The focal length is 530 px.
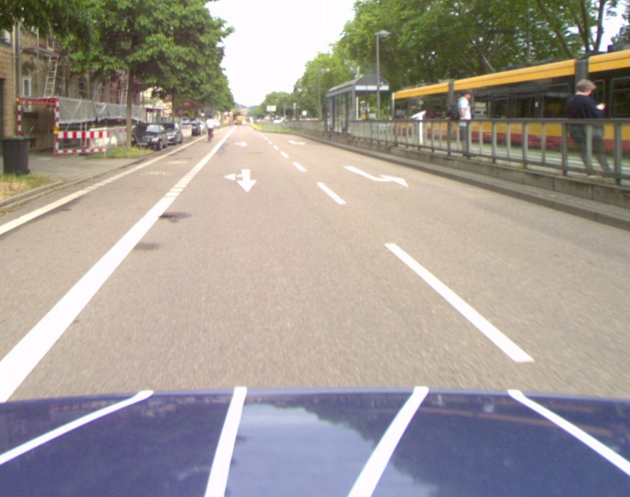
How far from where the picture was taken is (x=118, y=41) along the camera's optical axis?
2156cm

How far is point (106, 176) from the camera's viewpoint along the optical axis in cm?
1532

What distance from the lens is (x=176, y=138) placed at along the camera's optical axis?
31.1m

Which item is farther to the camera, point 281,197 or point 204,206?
point 281,197

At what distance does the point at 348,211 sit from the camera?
963 centimetres

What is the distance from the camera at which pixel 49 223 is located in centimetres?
838

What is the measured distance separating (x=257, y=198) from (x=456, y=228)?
4.25 m

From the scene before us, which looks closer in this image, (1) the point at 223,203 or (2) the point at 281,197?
(1) the point at 223,203

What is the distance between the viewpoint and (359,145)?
78.8 ft

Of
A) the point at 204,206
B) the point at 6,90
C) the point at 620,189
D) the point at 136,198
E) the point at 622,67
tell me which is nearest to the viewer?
the point at 620,189

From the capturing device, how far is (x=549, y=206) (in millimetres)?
9279

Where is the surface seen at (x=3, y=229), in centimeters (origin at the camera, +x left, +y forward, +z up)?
(488, 789, 25)

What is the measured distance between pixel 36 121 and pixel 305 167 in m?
12.5

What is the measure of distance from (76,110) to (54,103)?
1.40m

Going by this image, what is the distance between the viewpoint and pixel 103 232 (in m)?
7.74

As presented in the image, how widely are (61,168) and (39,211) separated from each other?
26.2 feet

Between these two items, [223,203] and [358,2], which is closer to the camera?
[223,203]

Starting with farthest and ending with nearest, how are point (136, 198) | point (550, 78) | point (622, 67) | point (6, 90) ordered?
point (550, 78), point (6, 90), point (622, 67), point (136, 198)

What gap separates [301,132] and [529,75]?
28.6 m

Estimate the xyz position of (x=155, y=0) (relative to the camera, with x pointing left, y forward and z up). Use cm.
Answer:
(621, 1858, 944)

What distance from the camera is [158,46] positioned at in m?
19.6

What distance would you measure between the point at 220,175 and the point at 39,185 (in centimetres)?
501

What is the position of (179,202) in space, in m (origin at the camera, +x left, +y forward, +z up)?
(2.78, 10.54, 0.91)
